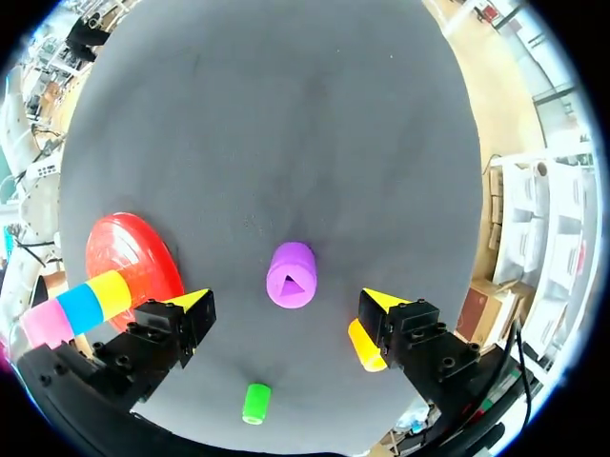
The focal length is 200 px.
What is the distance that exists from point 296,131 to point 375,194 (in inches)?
3.30

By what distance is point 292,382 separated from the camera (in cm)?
18.3

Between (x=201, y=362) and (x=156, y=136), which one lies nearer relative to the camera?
(x=156, y=136)

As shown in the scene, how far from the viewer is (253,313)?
0.575 feet

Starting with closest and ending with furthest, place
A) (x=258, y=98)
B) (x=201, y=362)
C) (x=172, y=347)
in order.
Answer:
(x=172, y=347) → (x=258, y=98) → (x=201, y=362)

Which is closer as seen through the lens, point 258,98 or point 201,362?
point 258,98

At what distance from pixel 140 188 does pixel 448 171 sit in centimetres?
31.8

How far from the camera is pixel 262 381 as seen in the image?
7.31 inches

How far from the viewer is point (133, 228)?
0.504 ft

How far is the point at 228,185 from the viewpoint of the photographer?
0.165 metres

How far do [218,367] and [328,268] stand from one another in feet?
0.606

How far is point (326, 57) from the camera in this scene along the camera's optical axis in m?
0.146

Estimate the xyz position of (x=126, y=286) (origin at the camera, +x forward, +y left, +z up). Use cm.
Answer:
(14.9, 17.6, -6.7)

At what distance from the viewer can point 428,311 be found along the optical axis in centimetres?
7.1

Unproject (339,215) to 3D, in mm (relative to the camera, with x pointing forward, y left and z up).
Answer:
(162, -37, 6)

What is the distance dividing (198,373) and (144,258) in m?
0.176

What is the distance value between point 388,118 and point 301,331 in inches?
8.48

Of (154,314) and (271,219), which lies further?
(271,219)

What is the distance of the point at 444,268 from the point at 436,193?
7.7 centimetres

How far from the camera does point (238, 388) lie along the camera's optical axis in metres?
0.190

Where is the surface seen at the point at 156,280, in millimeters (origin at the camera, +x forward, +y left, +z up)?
(154, 131, -55)

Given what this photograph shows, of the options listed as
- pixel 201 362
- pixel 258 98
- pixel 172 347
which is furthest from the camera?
pixel 201 362

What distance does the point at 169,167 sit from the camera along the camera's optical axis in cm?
16.6
